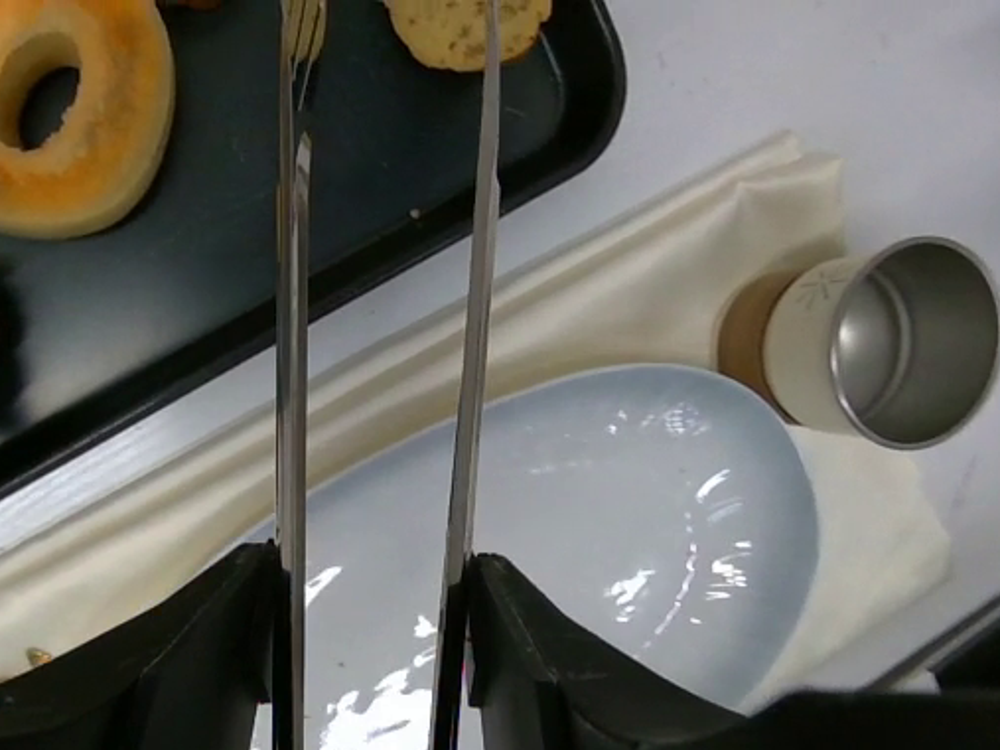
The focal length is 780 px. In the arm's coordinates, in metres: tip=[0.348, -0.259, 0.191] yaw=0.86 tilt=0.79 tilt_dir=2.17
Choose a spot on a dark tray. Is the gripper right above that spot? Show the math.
Dark tray: pixel (125, 316)
Spot straight below the gripper: (282, 472)
Offset right in the picture ≈ -0.058 m
Offset up in the picture ≈ 0.060 m
Picture right, in the arm's axes = (cos(yaw), sin(yaw)) = (cos(0.86), sin(0.86)) = (0.652, 0.758)
Picture up, in the arm's axes = (-sin(yaw), cos(yaw)) = (-0.758, 0.652)
Move = offset right × picture right + offset up × picture up = -0.058 × (0.652, 0.758) + 0.060 × (-0.758, 0.652) = (-0.083, -0.005) m
Target = tip + move = (0.348, -0.259) + (-0.083, -0.005) = (0.265, -0.264) m
Distance to move = √((-0.083)² + (-0.005)²) = 0.083 m
Lined up (within 0.02 m)? 0.083 ≥ 0.02, so no
